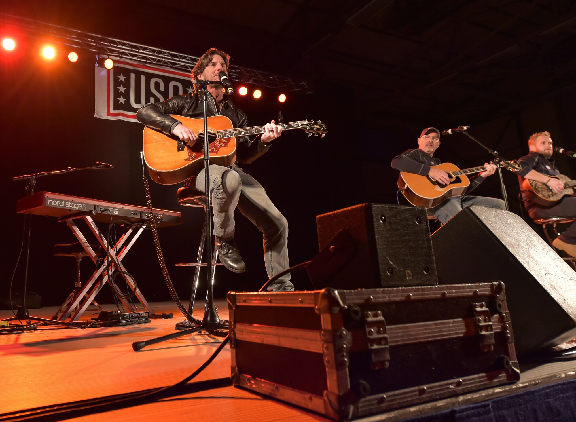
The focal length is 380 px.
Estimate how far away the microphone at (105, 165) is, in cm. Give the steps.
Opposite edges: (96, 165), (112, 165)
Actual size parallel to the image plane ≈ 14.3 cm
Size in the image = 112 − 96 = 16 px
Distance = focal length × actual size / size in the image = 380 × 14.3 / 16 = 339.6 cm
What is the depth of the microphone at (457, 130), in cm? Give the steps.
Opposite edges: (441, 133), (469, 127)
Actual size parallel to the image plane ≈ 30.4 cm
Size in the image = √((469 − 441)² + (133 − 127)²) = 29 px
Distance = focal length × actual size / size in the image = 380 × 30.4 / 29 = 398.3 cm
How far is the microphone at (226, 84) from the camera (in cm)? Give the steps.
Opposite edges: (220, 71), (230, 95)
Actual size parallel to the image plane ≈ 15.2 cm
Size in the image = √((230 − 220)² + (95 − 71)²) = 26 px
Distance = focal length × actual size / size in the image = 380 × 15.2 / 26 = 222.2 cm
